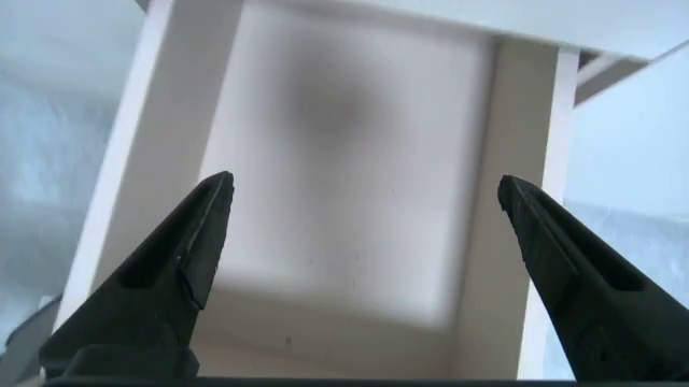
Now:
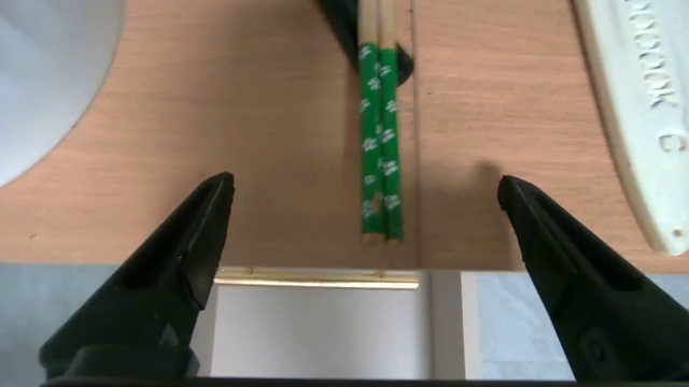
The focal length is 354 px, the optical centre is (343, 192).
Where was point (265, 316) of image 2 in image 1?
[268, 152]
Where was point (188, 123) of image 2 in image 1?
out of view
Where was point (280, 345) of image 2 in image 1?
[281, 190]
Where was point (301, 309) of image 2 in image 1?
[314, 152]
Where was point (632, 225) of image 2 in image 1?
out of view
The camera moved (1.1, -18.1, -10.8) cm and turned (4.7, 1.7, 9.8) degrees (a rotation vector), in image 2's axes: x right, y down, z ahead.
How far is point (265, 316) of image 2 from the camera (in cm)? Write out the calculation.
Same point in image 1: (268, 152)
Lens distortion: small
Corrected for the turn = (268, 152) rotated by (-4.7, -1.7, -9.8) degrees = (254, 195)
Parallax in y = 195 - 316 = -121 px
Pixels from centre = 195 - 192 = 3 px
Depth = (focal length × move down - pixels from centre × move ahead) / parallax = (354 × (-18.1) - 3 × (-10.8)) / (-121) = (-6407.4 - (-32.4)) / (-121) = -6375 / (-121) = 52.7 cm
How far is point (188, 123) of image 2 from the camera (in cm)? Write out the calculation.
Same point in image 1: out of view, so can't triangulate
Depth ≈ 17.0 cm
